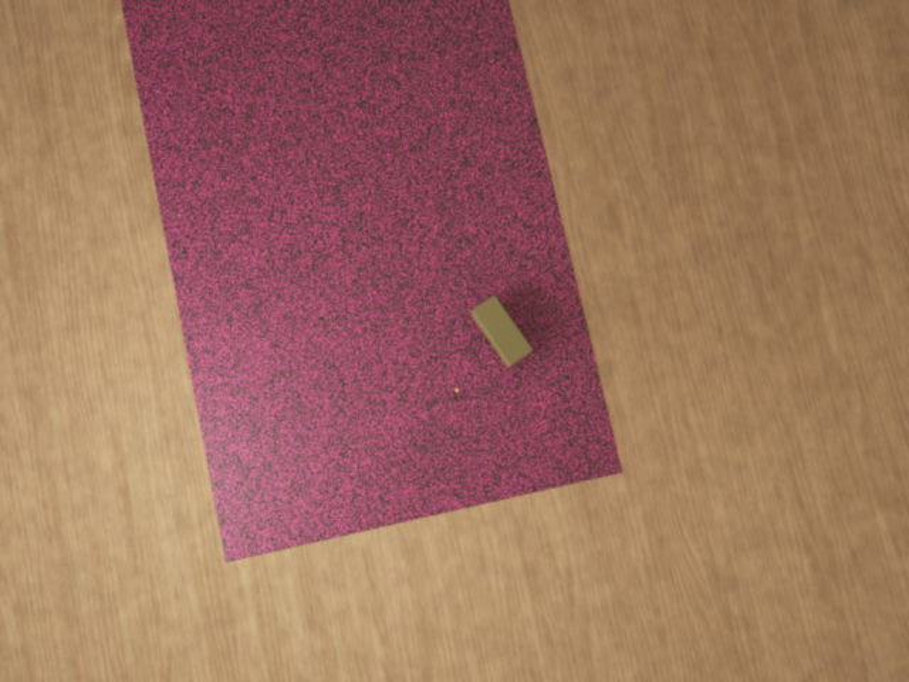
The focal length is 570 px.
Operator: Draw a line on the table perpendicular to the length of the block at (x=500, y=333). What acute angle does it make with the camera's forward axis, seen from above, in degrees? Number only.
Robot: 56
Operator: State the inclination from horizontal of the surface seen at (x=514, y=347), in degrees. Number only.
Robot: 0
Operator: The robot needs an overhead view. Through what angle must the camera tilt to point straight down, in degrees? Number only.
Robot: 4
